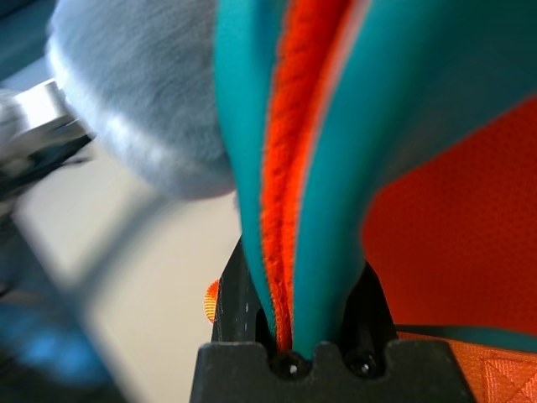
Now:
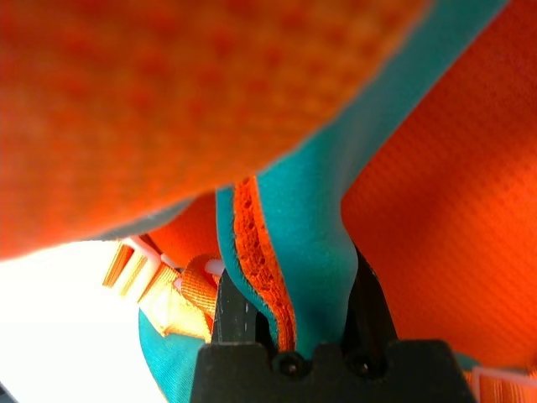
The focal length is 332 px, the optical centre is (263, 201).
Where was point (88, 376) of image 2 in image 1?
out of view
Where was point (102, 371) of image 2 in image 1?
out of view
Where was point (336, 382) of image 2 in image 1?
on the gripper
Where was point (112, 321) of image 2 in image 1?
hidden
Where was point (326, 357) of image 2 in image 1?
on the gripper
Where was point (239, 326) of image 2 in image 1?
on the gripper
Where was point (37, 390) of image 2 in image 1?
out of view
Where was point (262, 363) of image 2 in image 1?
on the gripper
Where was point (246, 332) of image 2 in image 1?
on the gripper
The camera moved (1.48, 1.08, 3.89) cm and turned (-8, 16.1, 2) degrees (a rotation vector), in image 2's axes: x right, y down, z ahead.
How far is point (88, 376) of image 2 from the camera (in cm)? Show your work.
Same point in image 1: out of view, so can't triangulate
Estimated depth ~ 18.0 cm
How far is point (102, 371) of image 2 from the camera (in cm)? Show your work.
Same point in image 1: out of view, so can't triangulate
Estimated depth ~ 18.0 cm
